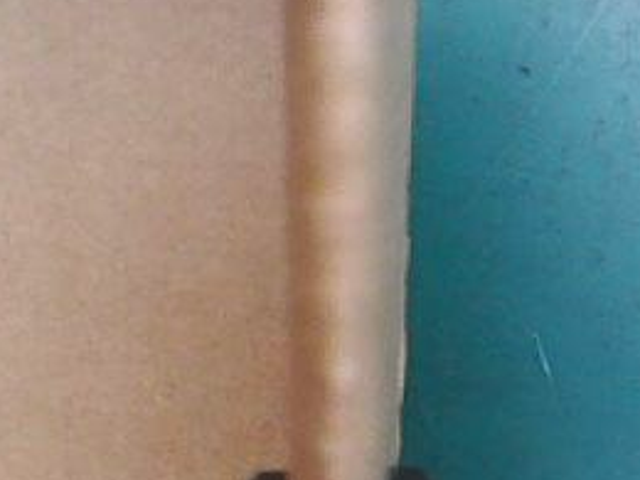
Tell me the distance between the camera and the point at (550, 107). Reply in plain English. About 0.233 meters.
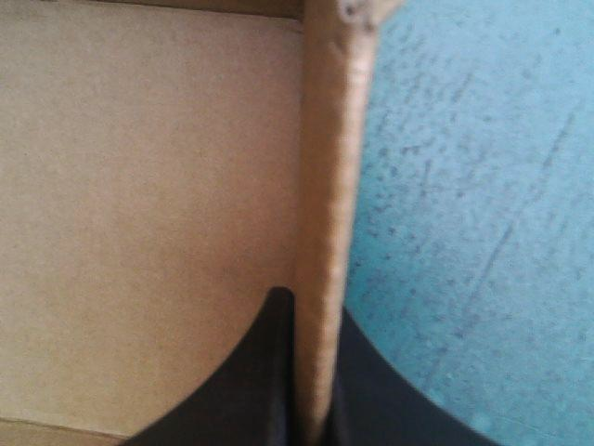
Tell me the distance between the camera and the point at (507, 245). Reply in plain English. About 0.202 meters.
